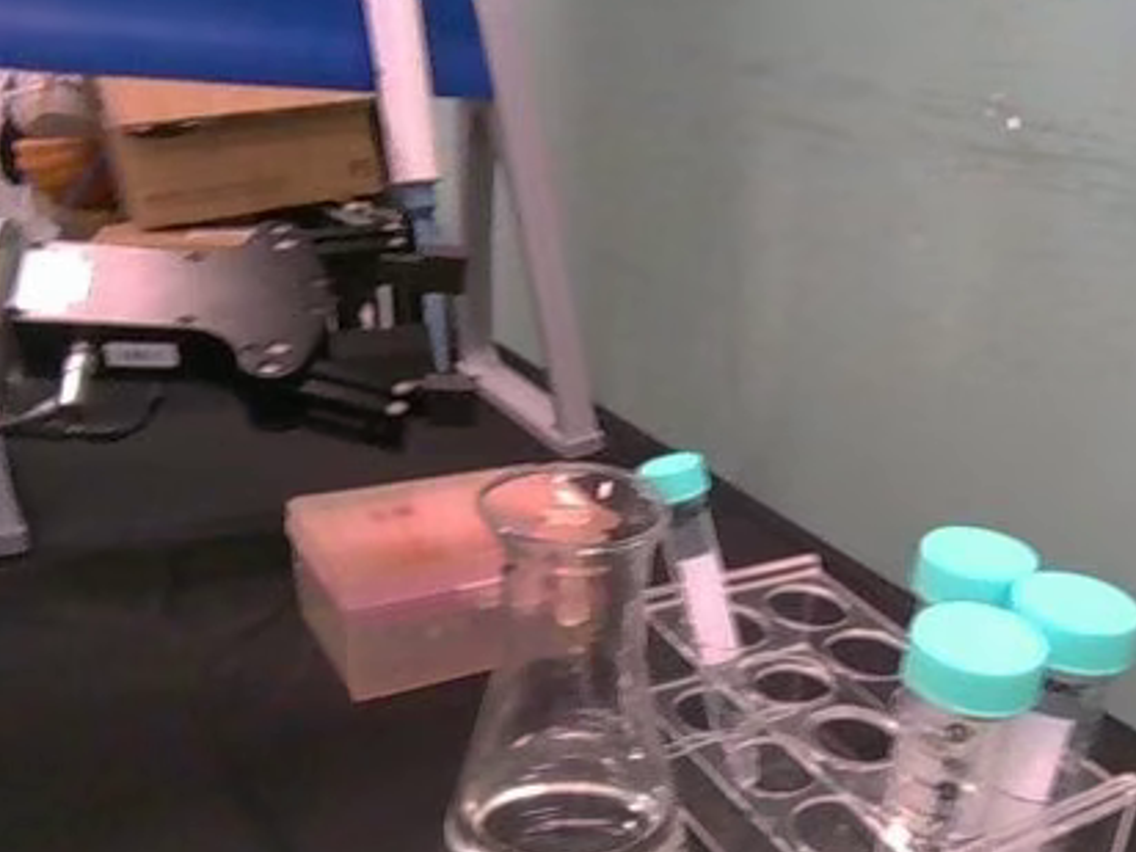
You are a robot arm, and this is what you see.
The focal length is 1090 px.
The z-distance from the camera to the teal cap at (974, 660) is 260 millimeters.
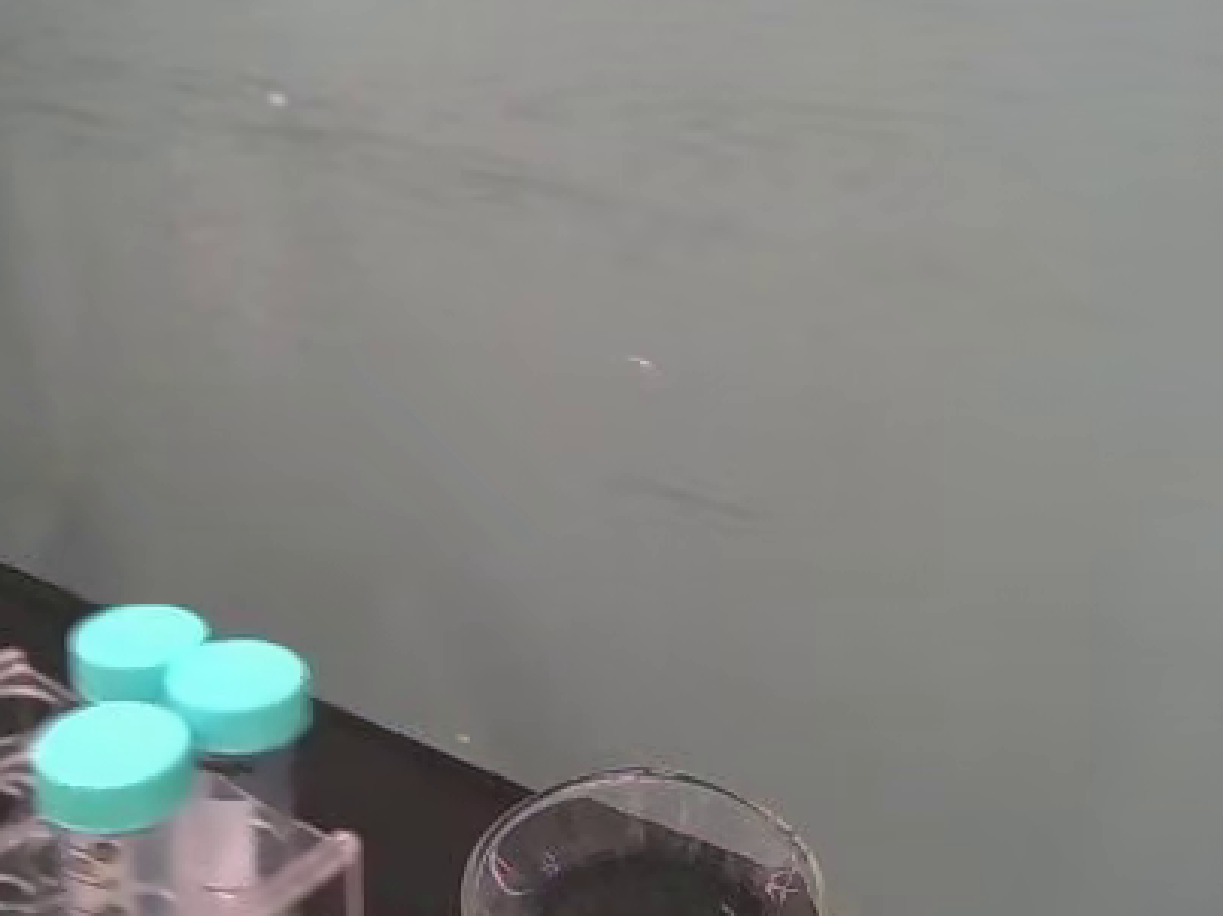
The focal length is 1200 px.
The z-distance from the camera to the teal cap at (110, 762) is 261 millimeters.
